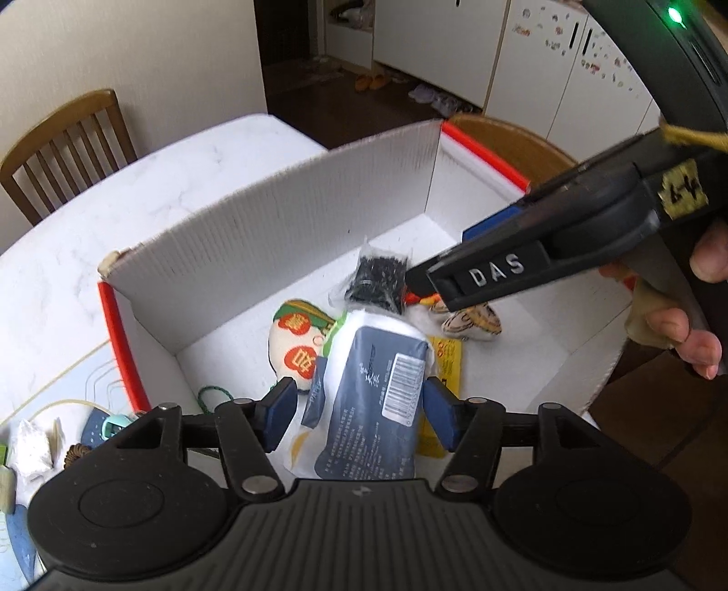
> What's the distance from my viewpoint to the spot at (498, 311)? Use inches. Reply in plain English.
The depth of the spot at (498, 311) is 11.0 inches.
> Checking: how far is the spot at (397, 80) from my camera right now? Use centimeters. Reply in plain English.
The range from the camera to the spot at (397, 80) is 212.5 centimeters.
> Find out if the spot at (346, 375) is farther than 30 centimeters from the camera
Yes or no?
No
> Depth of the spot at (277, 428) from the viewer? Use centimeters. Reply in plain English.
Along the camera's viewing axis, the spot at (277, 428) is 10.8 centimeters out.
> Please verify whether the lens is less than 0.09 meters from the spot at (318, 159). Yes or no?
No
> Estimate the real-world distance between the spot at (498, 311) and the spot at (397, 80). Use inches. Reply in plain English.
The 3D distance between the spot at (498, 311) and the spot at (397, 80) comes to 97.7 inches.
